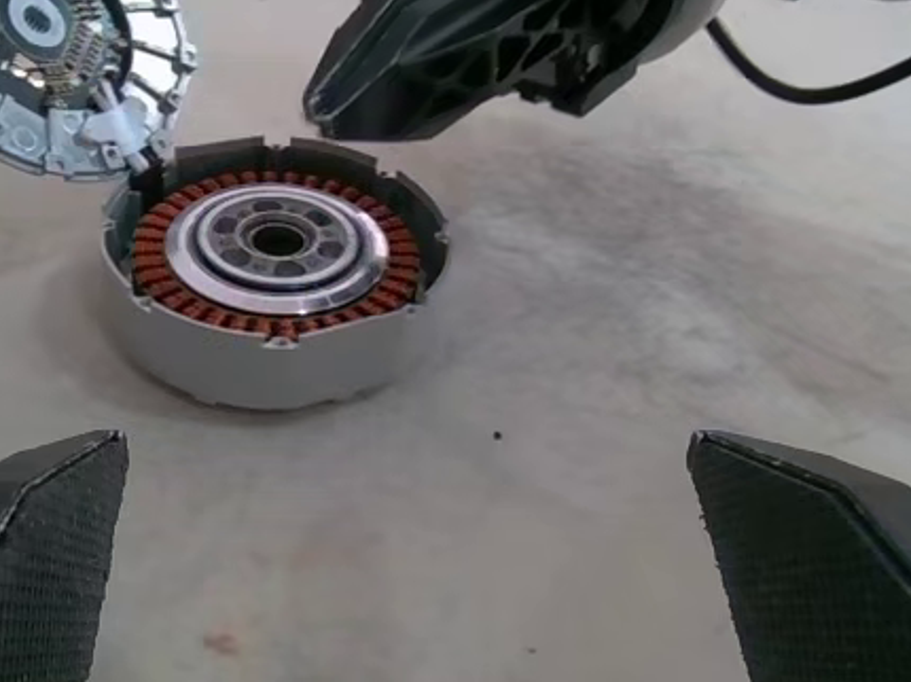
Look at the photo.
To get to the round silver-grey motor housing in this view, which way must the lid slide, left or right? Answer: Right
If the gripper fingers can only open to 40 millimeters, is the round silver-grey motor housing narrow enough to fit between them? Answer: No
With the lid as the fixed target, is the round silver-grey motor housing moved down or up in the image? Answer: Up
